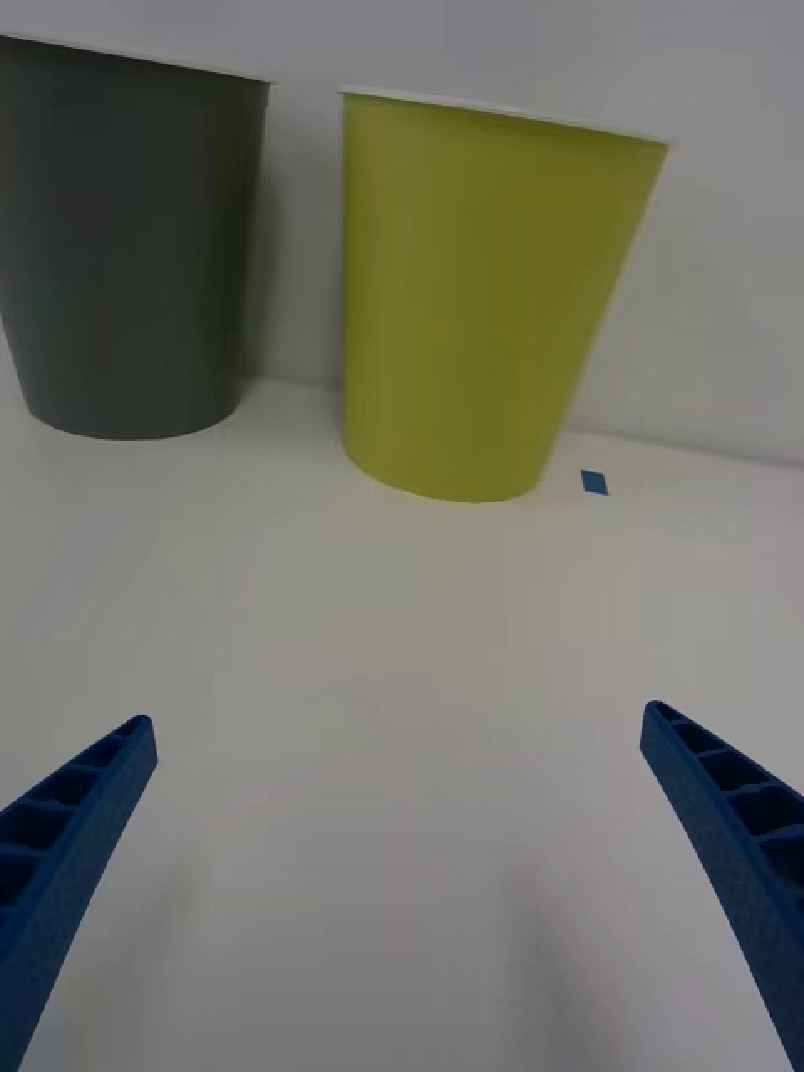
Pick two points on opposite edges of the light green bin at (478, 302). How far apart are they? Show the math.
True size ≈ 22.7 cm
Edges: (450, 499), (507, 115)
Size in the image = √((507 − 450)² + (499 − 115)²) = 388 px
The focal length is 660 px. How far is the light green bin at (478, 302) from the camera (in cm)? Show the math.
Depth = focal length × true size ÷ size in the image = 660 × 22.7 ÷ 388 = 38.6 cm
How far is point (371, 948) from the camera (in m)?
0.205
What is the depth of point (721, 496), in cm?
53.2
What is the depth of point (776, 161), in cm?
48.2
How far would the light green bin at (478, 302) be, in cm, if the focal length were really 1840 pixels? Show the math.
Depth = focal length × true size ÷ size in the image = 1840 × 22.7 ÷ 388 = 107.6 cm
